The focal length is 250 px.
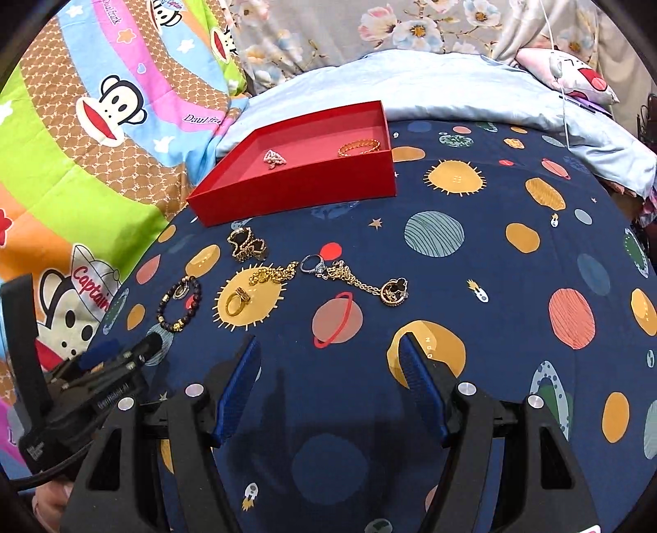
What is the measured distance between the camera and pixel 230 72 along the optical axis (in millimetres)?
708

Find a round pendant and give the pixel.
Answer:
[392, 291]

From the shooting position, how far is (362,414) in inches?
4.96

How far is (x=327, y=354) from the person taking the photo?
0.15 m

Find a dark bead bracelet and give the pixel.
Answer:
(181, 304)

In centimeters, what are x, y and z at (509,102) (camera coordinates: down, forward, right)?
(-33.9, 31.3, 35.0)

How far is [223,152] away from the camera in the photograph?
45.7 centimetres

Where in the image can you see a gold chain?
[273,275]

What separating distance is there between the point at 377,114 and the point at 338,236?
0.937 ft

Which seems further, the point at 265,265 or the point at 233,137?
the point at 233,137

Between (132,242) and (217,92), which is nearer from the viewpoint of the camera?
(132,242)

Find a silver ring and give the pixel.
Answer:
[313,263]

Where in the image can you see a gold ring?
(237,304)

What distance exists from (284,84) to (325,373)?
1.08 m

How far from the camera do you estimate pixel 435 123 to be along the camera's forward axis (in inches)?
13.52

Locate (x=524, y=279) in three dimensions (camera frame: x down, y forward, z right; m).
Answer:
(0.002, 0.144, 0.141)

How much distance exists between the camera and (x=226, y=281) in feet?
0.73

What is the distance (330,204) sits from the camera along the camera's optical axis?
250 millimetres

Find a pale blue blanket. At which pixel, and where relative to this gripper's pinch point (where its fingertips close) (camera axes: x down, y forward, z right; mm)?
(472,90), offset (-447, 254, 315)

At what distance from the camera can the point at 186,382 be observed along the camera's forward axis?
0.537 feet

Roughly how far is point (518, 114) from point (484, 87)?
0.712 ft

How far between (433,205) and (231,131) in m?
0.52

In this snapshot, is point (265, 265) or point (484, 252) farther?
point (265, 265)
